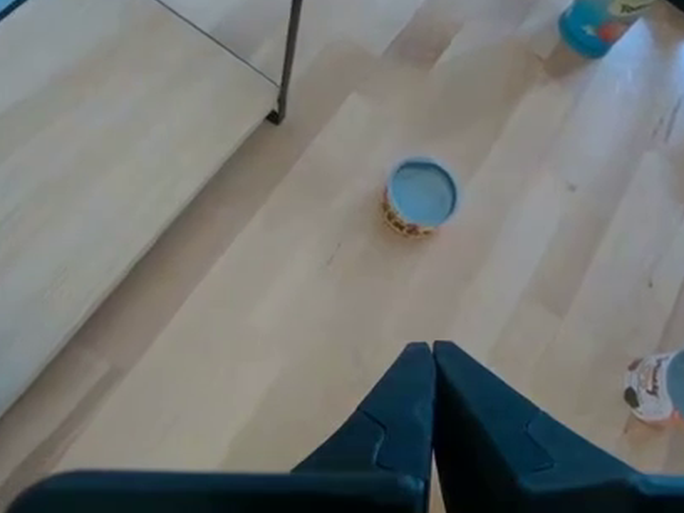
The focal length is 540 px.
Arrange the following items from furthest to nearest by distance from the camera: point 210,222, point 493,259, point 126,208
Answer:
point 493,259
point 210,222
point 126,208

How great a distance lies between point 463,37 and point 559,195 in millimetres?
192

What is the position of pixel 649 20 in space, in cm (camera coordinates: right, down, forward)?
(36.1, -27.7, 61.9)

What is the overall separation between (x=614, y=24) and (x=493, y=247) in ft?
0.886

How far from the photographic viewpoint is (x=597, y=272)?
508 millimetres

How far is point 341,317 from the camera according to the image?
45.4cm

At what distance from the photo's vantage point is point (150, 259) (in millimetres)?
442

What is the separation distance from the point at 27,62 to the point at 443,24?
0.380 meters

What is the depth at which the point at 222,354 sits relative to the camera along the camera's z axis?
1.409ft

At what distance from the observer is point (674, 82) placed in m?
0.598

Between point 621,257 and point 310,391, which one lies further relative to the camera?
point 621,257

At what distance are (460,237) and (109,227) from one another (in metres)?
0.291

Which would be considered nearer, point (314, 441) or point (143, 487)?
point (143, 487)

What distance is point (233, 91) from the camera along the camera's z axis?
1.471ft

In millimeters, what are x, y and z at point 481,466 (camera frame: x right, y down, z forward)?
(18, 27, 68)

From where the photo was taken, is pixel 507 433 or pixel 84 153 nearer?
pixel 507 433

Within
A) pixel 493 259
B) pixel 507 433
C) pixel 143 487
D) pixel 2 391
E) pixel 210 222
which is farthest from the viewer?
pixel 493 259

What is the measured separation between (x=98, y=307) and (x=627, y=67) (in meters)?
0.588

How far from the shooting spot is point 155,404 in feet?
1.347

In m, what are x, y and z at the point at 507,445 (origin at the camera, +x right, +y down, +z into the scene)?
(0.020, 0.023, 0.063)

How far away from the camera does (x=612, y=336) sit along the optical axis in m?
0.491

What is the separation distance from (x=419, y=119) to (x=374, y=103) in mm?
46

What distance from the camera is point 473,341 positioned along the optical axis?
18.40 inches
